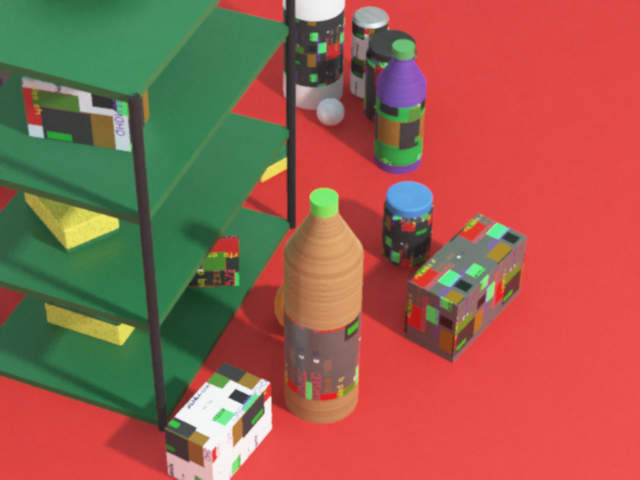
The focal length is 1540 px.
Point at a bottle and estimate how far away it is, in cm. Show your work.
Pixel: (400, 112)
Opposite edges: (376, 105), (424, 108)
Apparent size = sqrt((424 - 376)^2 + (108 - 105)^2) = 48 px
Actual size ≈ 6.5 cm
Depth = focal length * actual size / apparent size = 1540 * 6.5 / 48 = 208.5 cm
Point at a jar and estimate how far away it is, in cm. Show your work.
Pixel: (407, 224)
Opposite edges: (405, 267), (409, 181)
Apparent size = sqrt((409 - 405)^2 + (267 - 181)^2) = 86 px
Actual size ≈ 11.3 cm
Depth = focal length * actual size / apparent size = 1540 * 11.3 / 86 = 202.3 cm
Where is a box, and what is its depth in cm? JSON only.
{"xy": [219, 426], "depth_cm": 169.8}
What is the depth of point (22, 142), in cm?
167.8
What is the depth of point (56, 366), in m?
1.859
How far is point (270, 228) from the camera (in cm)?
205.1
